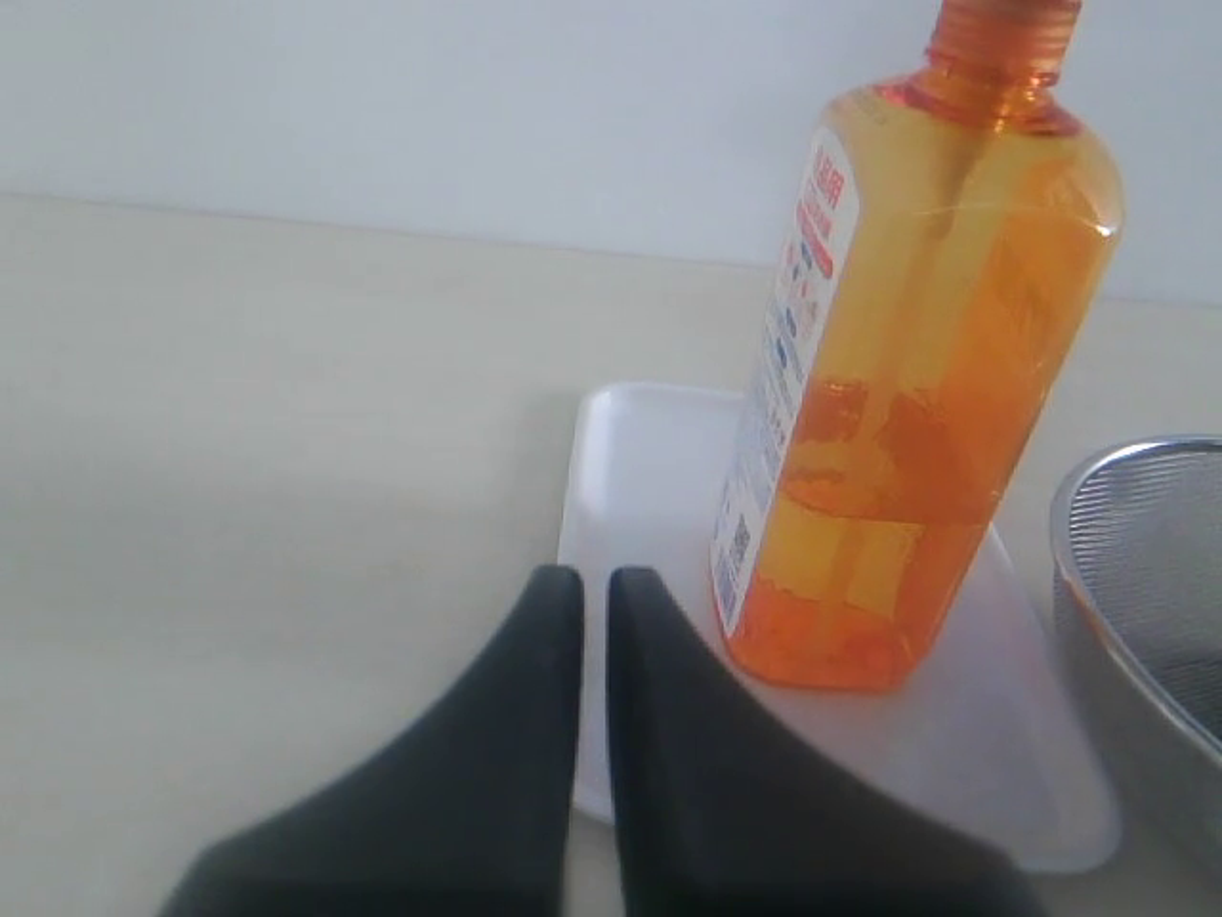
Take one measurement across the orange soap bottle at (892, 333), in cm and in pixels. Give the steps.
Physical size ≈ 8.0 cm
Opposite edges: (771, 301), (1056, 377)
Apparent size = √((1056 − 771)² + (377 − 301)²) = 295 px
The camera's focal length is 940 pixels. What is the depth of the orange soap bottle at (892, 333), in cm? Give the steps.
Depth = focal length × physical size ÷ apparent size = 940 × 8.0 ÷ 295 = 25.5 cm
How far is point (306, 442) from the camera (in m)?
0.432
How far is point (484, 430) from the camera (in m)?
0.456
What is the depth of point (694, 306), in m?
0.592
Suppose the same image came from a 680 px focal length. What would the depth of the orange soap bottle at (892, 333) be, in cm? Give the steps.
Depth = focal length × physical size ÷ apparent size = 680 × 8.0 ÷ 295 = 18.4 cm
